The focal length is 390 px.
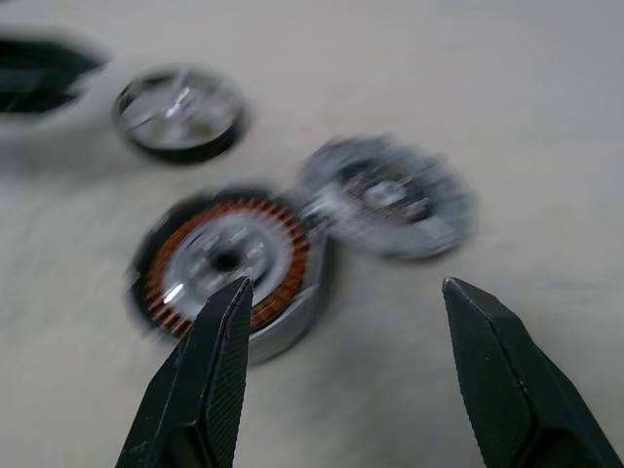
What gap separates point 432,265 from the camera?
0.607 ft

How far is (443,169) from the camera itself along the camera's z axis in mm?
208

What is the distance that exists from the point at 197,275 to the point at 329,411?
7.9 centimetres

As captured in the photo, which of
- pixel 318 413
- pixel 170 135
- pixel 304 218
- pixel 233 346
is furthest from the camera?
pixel 170 135

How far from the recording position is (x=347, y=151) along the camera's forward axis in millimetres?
210

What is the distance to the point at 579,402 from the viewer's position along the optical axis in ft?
0.213

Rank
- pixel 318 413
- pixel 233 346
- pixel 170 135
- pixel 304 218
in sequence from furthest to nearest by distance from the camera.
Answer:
pixel 170 135
pixel 304 218
pixel 318 413
pixel 233 346

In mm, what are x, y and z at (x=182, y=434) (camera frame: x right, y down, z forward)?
(-20, 32, 61)

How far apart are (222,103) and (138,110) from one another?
0.183 ft

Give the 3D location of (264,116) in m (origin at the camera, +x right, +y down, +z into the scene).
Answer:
(-0.029, -0.082, 0.267)

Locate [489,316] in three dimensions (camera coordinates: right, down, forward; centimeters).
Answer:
(3.9, 1.7, 8.2)

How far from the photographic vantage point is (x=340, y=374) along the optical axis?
151 mm

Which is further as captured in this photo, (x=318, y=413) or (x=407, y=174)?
(x=407, y=174)

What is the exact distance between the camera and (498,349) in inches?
2.93

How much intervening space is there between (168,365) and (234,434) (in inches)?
0.78

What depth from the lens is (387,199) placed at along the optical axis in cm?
19.3

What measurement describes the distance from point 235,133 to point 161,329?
149 mm

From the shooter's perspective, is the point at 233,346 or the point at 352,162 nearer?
the point at 233,346

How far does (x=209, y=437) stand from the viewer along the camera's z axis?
2.52 inches

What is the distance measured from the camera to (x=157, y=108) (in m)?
0.259

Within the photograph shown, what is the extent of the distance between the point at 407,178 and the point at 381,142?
0.093ft

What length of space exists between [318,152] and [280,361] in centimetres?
10.9

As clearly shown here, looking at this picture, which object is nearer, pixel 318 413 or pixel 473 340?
pixel 473 340
